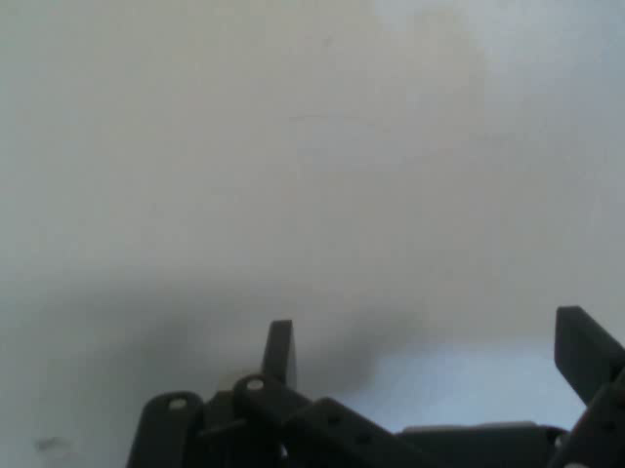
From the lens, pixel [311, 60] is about 23 cm away.
